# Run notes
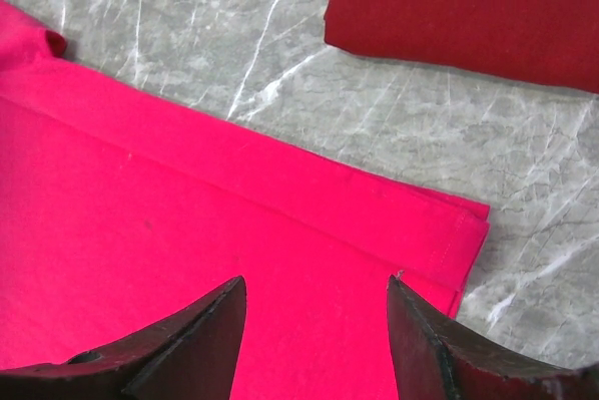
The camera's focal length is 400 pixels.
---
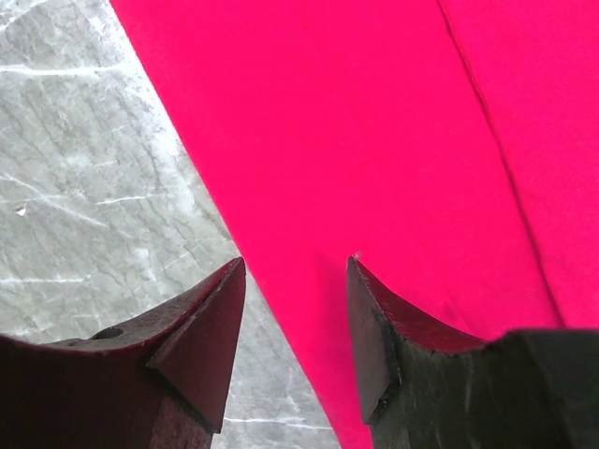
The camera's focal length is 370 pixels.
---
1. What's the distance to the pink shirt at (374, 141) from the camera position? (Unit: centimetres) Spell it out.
twenty-one centimetres
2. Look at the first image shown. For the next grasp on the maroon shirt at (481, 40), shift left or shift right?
right
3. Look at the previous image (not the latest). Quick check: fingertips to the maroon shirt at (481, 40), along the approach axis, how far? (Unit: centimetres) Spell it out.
fourteen centimetres
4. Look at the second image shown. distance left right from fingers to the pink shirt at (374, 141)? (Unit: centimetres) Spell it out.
four centimetres to the right
